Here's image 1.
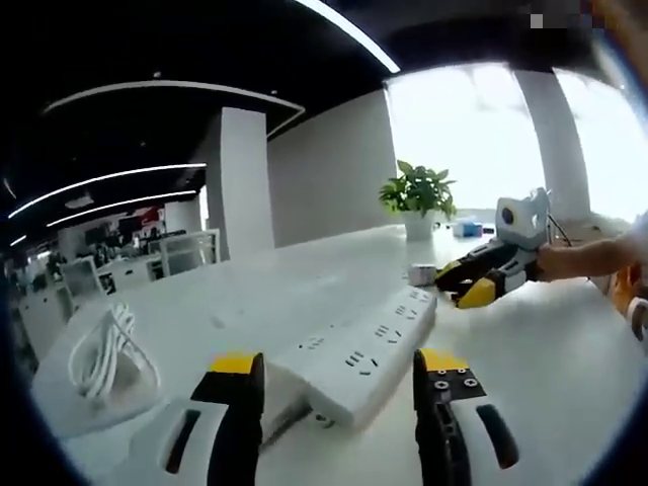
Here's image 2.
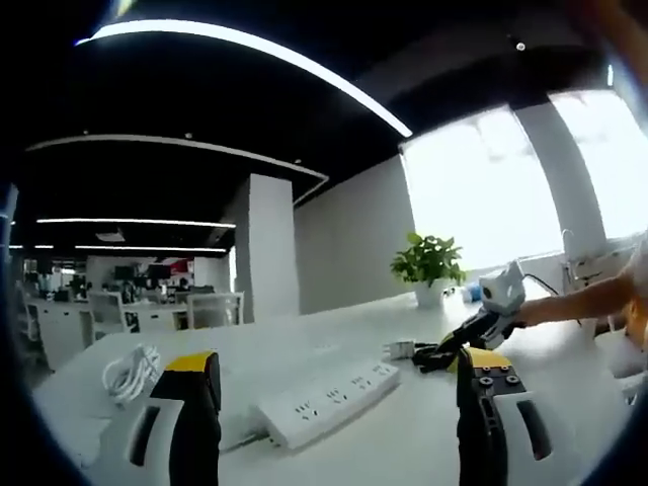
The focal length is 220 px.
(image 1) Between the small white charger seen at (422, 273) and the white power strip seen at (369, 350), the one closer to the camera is the white power strip.
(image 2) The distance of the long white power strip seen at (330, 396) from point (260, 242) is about 9.8 ft.
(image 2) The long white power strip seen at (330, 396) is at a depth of 0.7 ft.
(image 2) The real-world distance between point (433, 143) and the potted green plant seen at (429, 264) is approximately 6.7 ft.
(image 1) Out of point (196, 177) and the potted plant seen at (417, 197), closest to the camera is the potted plant seen at (417, 197).
